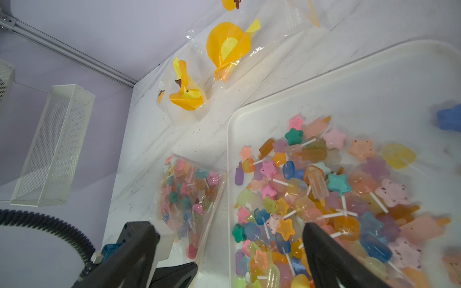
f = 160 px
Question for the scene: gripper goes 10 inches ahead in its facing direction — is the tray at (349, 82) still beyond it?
no
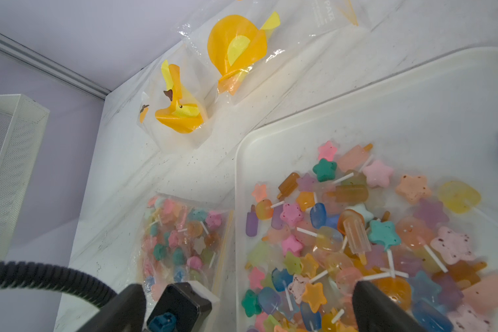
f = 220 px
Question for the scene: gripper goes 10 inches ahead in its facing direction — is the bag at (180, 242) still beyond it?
no
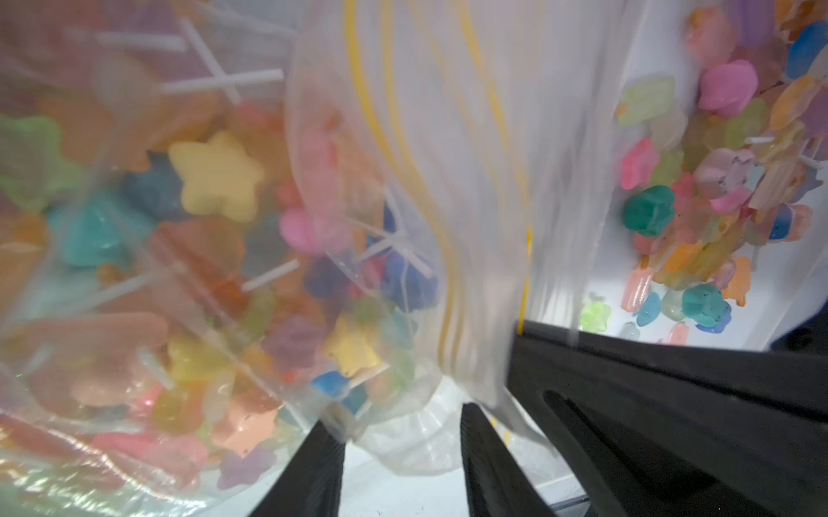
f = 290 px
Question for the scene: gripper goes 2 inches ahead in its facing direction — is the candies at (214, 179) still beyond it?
no
